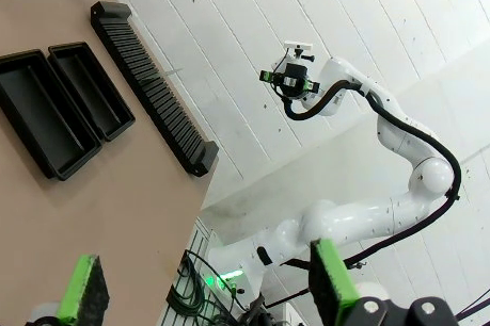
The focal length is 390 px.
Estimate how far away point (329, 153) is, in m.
1.96
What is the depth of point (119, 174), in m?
0.64
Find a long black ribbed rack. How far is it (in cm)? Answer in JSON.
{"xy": [195, 152], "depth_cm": 93.0}
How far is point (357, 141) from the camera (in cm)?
191.2
